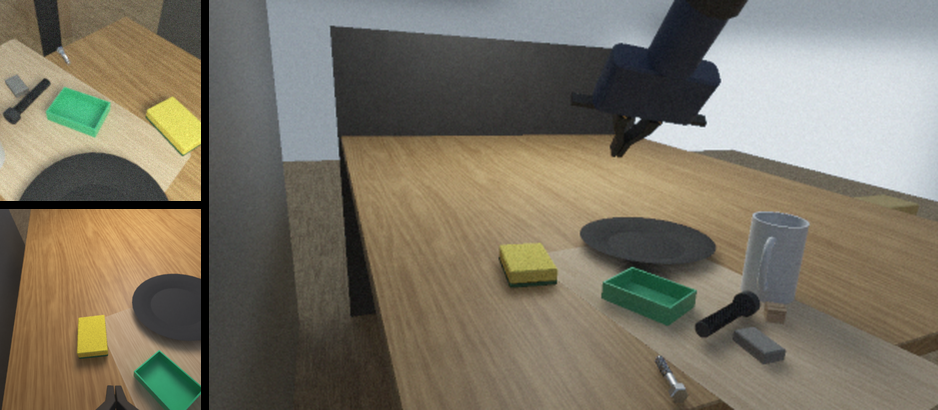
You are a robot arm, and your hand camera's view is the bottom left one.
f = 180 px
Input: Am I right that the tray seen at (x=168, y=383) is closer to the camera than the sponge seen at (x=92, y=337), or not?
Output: yes
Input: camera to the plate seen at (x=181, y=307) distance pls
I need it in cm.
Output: Around 47 cm.
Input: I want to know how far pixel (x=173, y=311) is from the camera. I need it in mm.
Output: It's 462 mm away.
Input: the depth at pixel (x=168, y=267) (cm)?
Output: I'd say 59 cm.
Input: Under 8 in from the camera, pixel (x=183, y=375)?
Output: no
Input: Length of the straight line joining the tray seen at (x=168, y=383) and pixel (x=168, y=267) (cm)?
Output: Looks like 38 cm.
